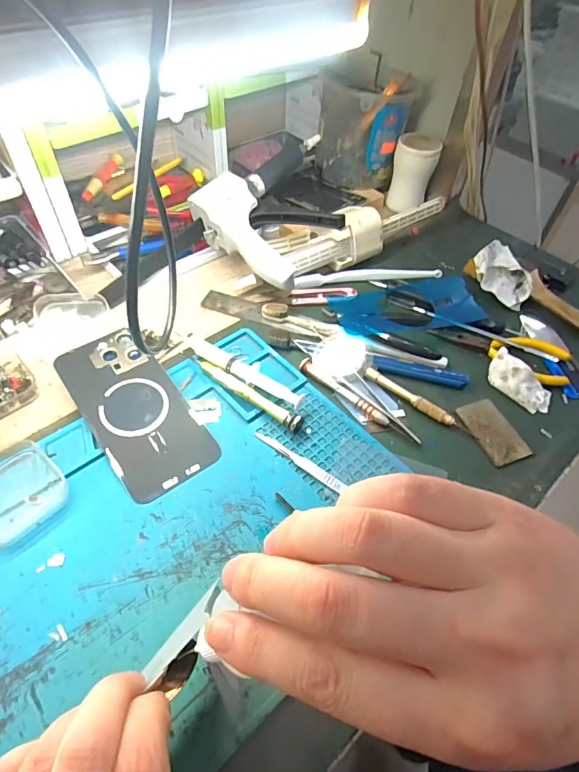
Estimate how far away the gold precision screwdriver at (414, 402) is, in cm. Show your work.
Edge pixels: (365, 371), (470, 433)
Actual span parallel to the image plane ~ 10.5 cm
Span in pixels = sqrt((470 - 365)**2 + (433 - 371)**2) = 122 px
Focal length ~ 450 px
Distance = focal length * actual span / span in pixels = 450 * 10.5 / 122 = 38.7 cm
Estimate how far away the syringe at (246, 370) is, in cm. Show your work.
Edge pixels: (188, 340), (302, 404)
Actual span parallel to the image plane ~ 11.5 cm
Span in pixels = sqrt((302 - 188)**2 + (404 - 340)**2) = 131 px
Distance = focal length * actual span / span in pixels = 450 * 11.5 / 131 = 39.5 cm
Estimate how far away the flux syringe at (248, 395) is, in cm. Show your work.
Edge pixels: (200, 361), (301, 428)
Actual span parallel to the image plane ~ 10.3 cm
Span in pixels = sqrt((301 - 200)**2 + (428 - 361)**2) = 121 px
Distance = focal length * actual span / span in pixels = 450 * 10.3 / 121 = 38.3 cm
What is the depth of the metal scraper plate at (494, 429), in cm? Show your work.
Edge pixels: (470, 403), (515, 462)
Actual span parallel to the image plane ~ 6.3 cm
Span in pixels = sqrt((515 - 470)**2 + (462 - 403)**2) = 74 px
Distance = focal length * actual span / span in pixels = 450 * 6.3 / 74 = 38.3 cm
